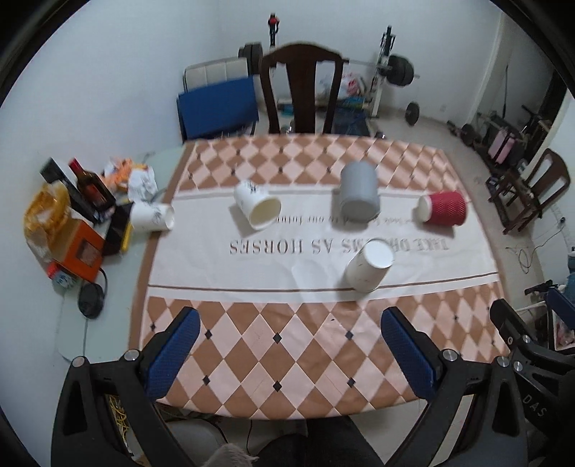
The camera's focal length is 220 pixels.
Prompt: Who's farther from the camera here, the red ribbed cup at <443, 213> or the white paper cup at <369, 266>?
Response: red ribbed cup

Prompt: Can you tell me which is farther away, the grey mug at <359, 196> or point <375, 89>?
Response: point <375, 89>

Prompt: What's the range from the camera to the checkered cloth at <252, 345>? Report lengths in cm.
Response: 32.5

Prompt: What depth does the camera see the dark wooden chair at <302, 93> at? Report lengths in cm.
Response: 88.5

